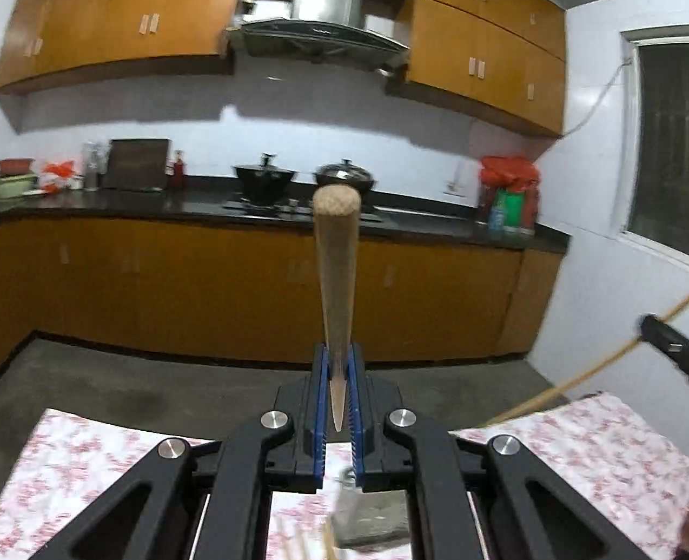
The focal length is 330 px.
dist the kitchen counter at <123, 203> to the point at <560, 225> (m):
2.46
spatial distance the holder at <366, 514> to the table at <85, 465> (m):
0.38
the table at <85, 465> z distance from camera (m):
0.30
